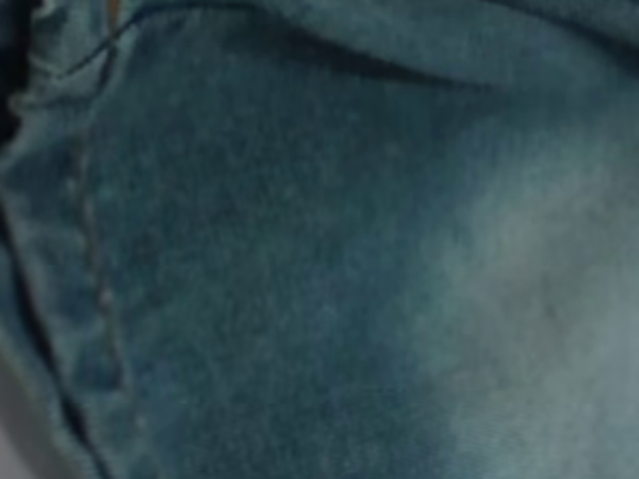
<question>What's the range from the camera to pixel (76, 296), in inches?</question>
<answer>Approximately 7.7in</answer>
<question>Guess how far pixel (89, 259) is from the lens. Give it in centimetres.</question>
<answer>Approximately 19.9cm</answer>
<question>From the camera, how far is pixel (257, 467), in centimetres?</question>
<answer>Approximately 21.7cm</answer>
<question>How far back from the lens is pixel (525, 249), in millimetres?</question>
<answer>Approximately 279mm</answer>
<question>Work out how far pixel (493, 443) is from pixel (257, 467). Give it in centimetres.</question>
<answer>Approximately 6.2cm</answer>
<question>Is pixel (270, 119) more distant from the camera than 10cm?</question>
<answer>Yes</answer>
